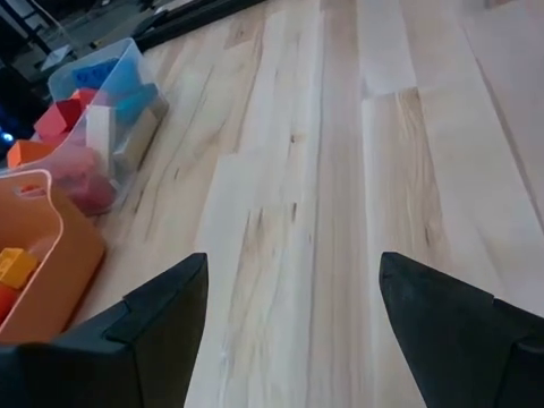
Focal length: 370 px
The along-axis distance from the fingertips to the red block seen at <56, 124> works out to 32 centimetres.
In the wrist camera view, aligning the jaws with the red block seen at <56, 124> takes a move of 24 centimetres left and 0 centimetres up.
